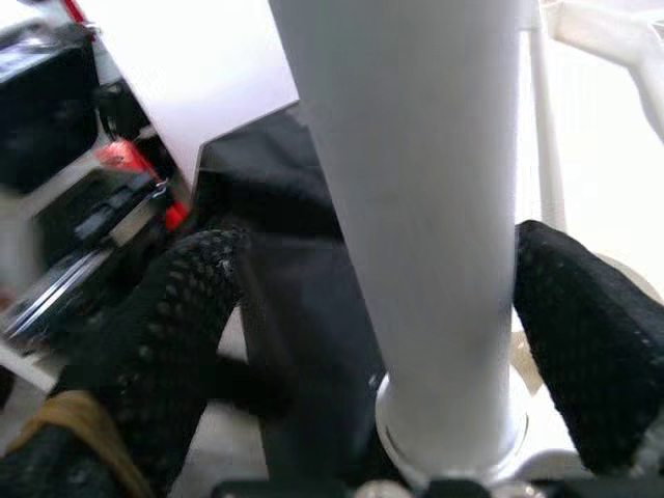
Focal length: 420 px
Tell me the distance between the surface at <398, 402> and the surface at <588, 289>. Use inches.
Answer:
2.2
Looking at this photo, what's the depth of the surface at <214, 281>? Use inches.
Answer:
3.4
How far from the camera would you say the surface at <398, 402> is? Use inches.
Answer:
4.3
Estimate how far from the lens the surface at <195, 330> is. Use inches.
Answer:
3.0
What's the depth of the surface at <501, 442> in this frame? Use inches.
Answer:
4.1
